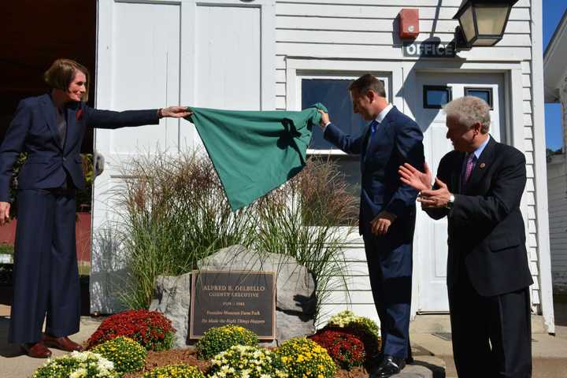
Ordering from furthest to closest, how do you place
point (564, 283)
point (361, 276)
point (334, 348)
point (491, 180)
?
point (564, 283), point (361, 276), point (334, 348), point (491, 180)

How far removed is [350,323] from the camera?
12.1 feet

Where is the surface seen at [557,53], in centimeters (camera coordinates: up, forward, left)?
(268, 1092, -542)

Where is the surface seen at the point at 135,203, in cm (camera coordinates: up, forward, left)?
(-11, 422, 113)

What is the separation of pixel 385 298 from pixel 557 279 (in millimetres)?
10259

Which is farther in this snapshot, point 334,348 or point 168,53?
point 168,53

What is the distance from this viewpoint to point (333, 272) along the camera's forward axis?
4180mm

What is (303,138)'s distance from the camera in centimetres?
398

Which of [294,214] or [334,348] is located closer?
[334,348]

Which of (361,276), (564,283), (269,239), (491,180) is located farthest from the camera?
(564,283)

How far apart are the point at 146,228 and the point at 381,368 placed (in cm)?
197

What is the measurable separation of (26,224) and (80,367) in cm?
107

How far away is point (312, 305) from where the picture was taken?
379cm

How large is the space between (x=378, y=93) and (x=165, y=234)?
1.79 m

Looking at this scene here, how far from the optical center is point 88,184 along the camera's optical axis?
9000mm

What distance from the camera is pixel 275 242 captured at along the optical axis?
155 inches

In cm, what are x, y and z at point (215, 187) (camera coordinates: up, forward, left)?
(1, 416, 51)

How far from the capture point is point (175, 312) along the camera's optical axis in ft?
12.1

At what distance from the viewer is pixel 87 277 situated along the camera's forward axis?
8.89 m

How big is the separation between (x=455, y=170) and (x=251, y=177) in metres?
1.44

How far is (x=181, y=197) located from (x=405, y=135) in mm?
1778

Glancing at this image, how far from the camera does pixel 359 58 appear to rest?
5379 millimetres

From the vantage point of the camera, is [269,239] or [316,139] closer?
[269,239]
